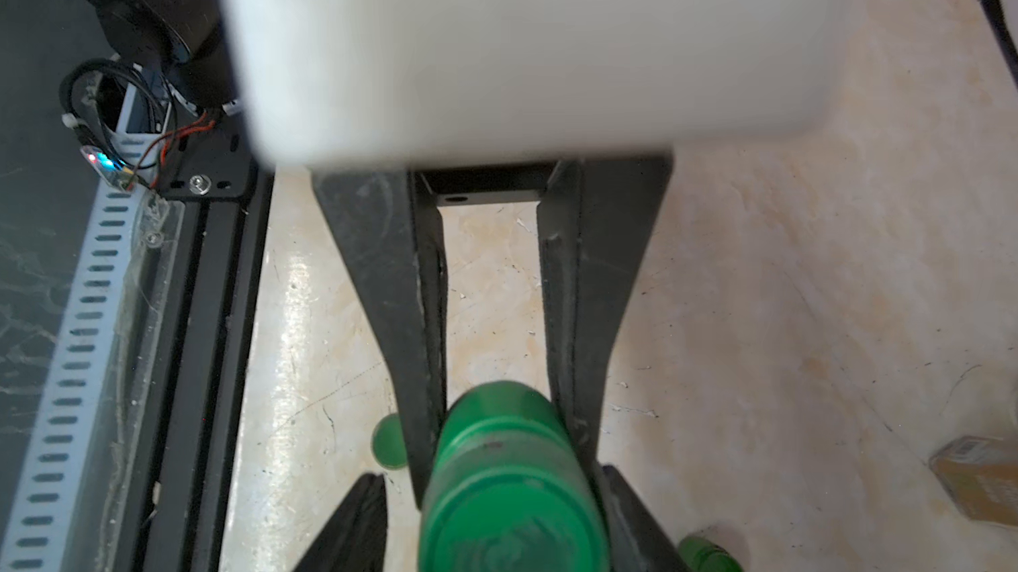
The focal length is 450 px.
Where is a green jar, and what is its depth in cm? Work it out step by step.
Location: (512, 525)
Edge pixels: (422, 518), (601, 518)
Apparent size = 601 - 422 = 179 px
Actual size ≈ 3.1 cm
Distance = focal length × actual size / apparent size = 450 × 3.1 / 179 = 7.8 cm
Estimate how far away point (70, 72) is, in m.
0.39
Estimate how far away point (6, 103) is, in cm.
37.6
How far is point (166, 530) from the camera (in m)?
0.29
